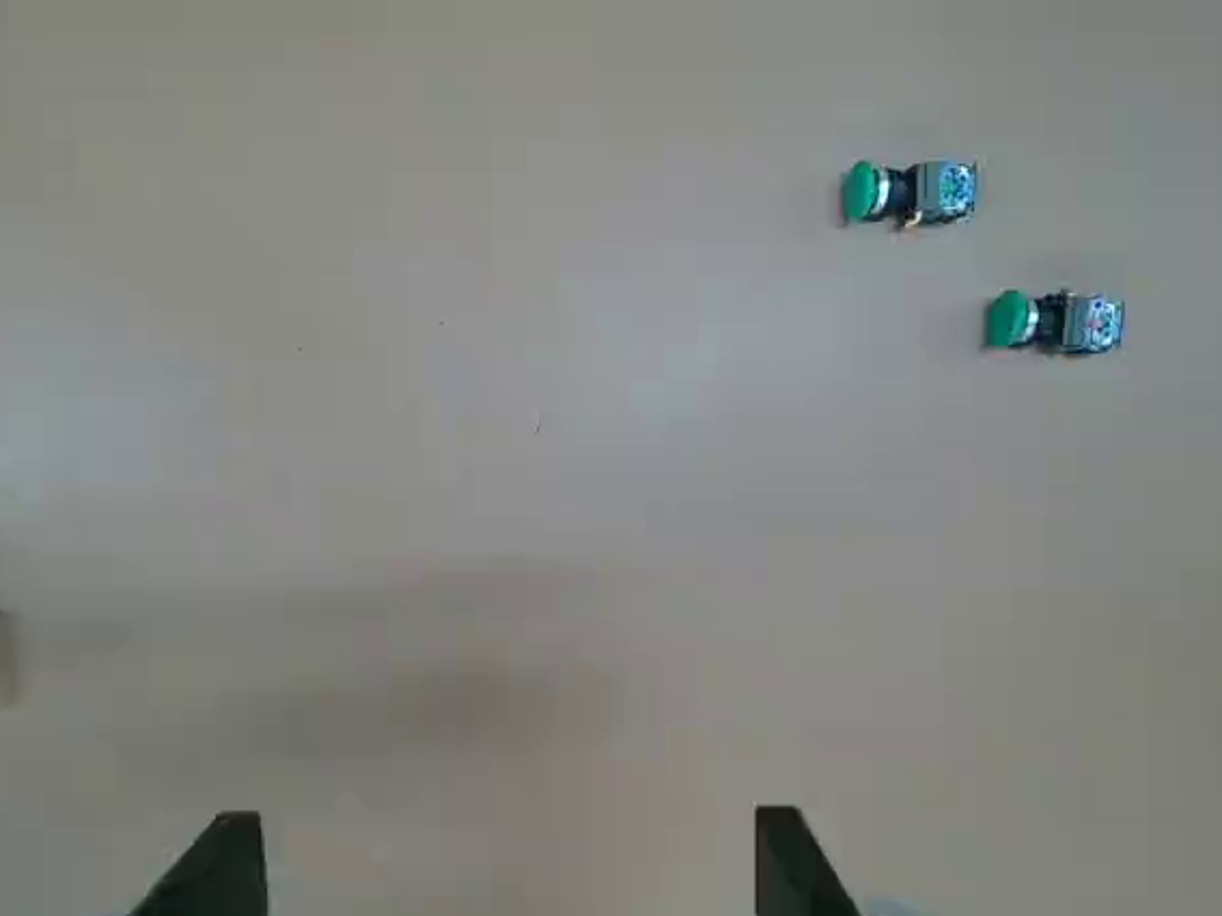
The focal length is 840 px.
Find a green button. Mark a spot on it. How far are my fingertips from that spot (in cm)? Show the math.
Where the fingertips would meet: pixel (517, 813), depth ≈ 15.6 cm
Green button: pixel (858, 184), depth ≈ 54.6 cm
Ahead = object depth - fingertip depth = 54.6 - 15.6 = 39.0 cm
Right of the fingertips ≈ 20.3 cm
Down from the fingertips ≈ -27.6 cm
Total distance = √(ahead² + right² + down²) = √(39.0² + 20.3² + (-27.6)²) = 51.9 cm
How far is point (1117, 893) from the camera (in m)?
0.62
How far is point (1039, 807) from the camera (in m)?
0.61
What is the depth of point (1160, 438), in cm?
58.3
